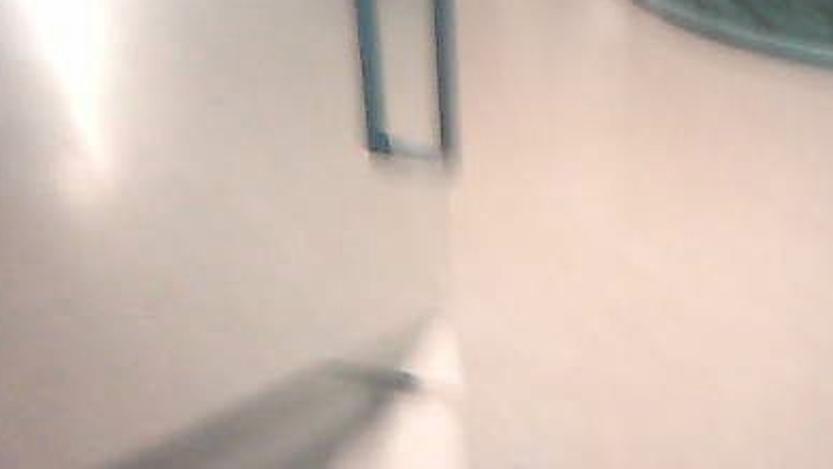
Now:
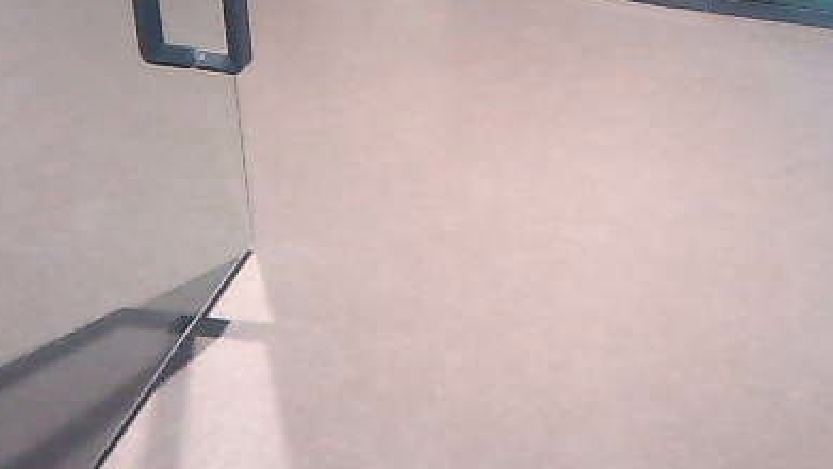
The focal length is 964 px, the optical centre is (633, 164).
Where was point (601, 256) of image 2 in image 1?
[757, 333]
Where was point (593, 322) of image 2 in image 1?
[746, 402]
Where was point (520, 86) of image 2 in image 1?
[688, 152]
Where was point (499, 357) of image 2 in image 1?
[655, 430]
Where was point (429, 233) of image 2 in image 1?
[596, 299]
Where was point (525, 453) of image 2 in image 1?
out of view
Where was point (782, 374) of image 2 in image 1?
out of view
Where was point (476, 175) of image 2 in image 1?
[641, 243]
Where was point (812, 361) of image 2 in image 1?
out of view
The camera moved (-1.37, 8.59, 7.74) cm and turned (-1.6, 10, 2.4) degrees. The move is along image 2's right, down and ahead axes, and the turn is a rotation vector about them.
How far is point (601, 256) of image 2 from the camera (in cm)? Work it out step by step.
Match in image 1: (757, 333)
Lens distortion: small
With the camera's turn undone = (757, 333) rotated by (1.6, -10, -2.4) degrees = (594, 302)
Shift in y = 302 − 256 = 46 px
Pixels from centre = 302 − 164 = 138 px
Depth = (focal length × move down − pixels from centre × move ahead) / shift = (964 × 8.59 − 138 × 7.74) / 46 = (8280.76 − 1068.12) / 46 = 7212.64 / 46 = 156.8 cm
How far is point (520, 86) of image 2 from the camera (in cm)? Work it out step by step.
Match in image 1: (688, 152)
Lens distortion: small
With the camera's turn undone = (688, 152) rotated by (1.6, -10, -2.4) degrees = (518, 126)
Shift in y = 126 − 86 = 40 px
Pixels from centre = 126 − 164 = -38 px
Depth = (focal length × move down − pixels from centre × move ahead) / shift = (964 × 8.59 − (-38) × 7.74) / 40 = (8280.76 − (-294.12)) / 40 = 8574.88 / 40 = 214.4 cm
